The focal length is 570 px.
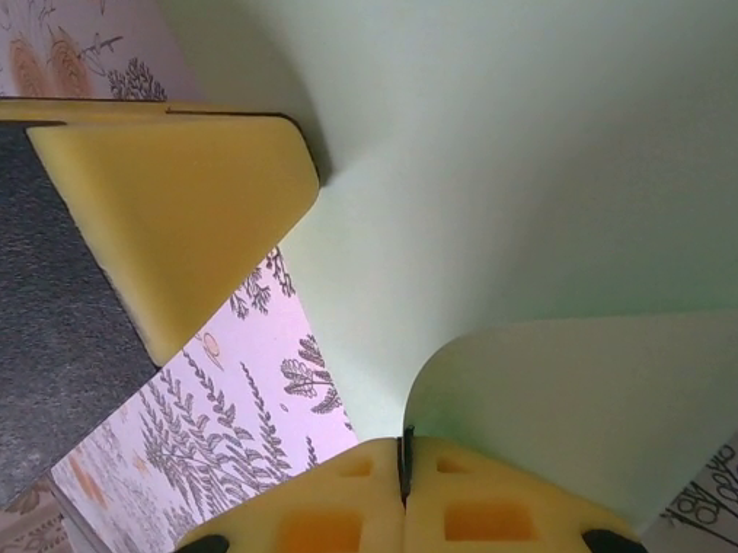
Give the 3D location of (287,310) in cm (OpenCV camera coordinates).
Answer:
(-1.8, 0.7, 12.8)

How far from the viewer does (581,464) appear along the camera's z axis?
0.252 ft

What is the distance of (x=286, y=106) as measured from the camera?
103 millimetres

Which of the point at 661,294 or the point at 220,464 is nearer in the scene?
the point at 661,294

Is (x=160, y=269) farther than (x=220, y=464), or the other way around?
(x=220, y=464)

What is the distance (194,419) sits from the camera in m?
0.203

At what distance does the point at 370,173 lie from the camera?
0.305ft

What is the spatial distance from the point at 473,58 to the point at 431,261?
3.2 cm

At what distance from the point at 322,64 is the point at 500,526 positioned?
0.073 m

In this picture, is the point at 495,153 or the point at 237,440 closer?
the point at 495,153

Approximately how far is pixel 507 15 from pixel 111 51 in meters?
0.119

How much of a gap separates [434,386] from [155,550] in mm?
311

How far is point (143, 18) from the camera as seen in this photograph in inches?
5.05

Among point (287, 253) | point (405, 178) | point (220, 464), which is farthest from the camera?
point (220, 464)

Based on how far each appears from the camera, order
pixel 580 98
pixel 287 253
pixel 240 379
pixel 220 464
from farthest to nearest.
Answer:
pixel 220 464, pixel 240 379, pixel 287 253, pixel 580 98

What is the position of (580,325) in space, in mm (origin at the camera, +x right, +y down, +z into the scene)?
(28, 6, 74)

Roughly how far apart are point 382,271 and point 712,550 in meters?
0.062

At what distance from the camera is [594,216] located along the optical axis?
0.067 metres

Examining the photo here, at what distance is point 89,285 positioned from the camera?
77 mm

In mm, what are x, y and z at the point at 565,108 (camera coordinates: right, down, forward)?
(23, -20, 65)

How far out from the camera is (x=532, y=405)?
8.0cm

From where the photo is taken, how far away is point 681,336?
64mm

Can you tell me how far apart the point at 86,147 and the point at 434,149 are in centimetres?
4.6
